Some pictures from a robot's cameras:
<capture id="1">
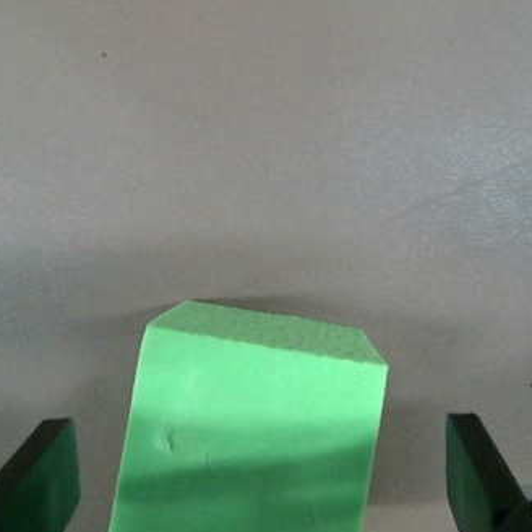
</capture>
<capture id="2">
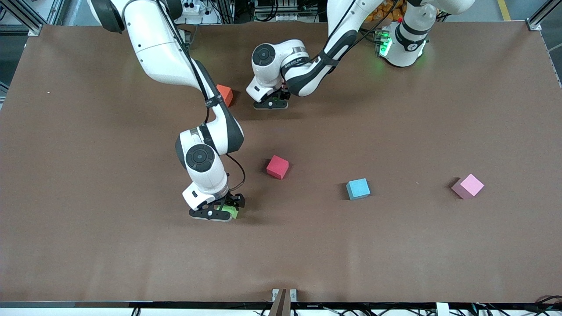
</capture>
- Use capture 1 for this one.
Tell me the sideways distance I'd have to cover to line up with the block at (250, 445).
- Left: 0.2 cm.
